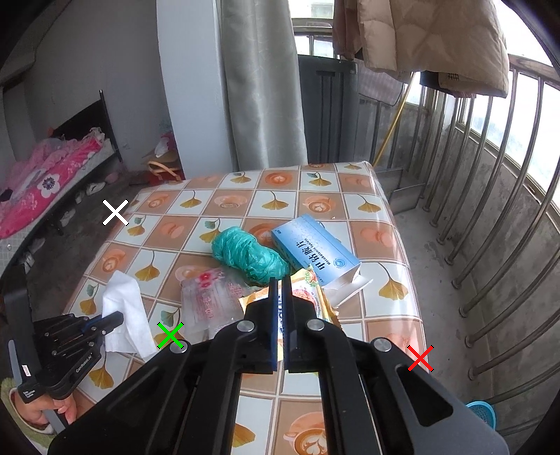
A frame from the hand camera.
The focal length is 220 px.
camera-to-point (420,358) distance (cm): 19.4
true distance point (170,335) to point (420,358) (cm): 32.8
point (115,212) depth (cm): 136.6
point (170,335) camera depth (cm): 23.9
